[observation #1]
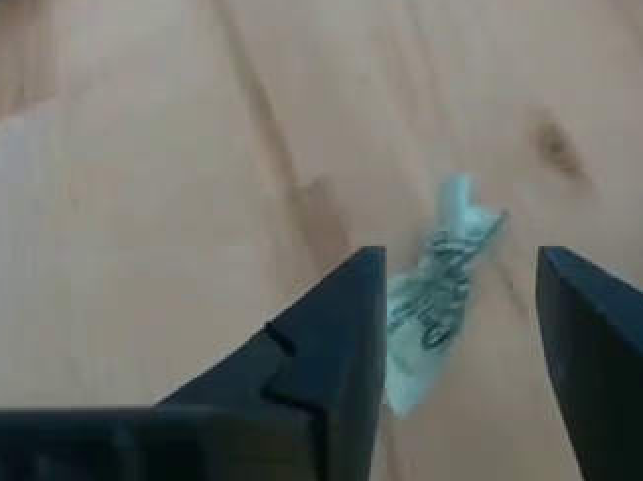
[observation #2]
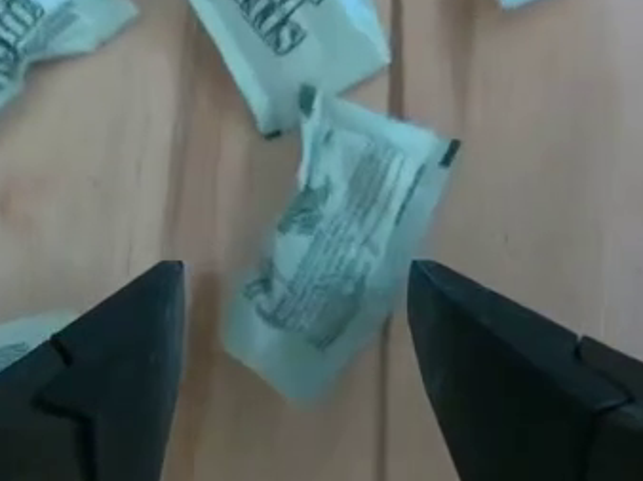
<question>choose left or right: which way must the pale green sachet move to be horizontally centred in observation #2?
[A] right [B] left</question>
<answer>[A]</answer>
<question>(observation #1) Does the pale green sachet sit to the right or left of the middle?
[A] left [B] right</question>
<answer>[B]</answer>
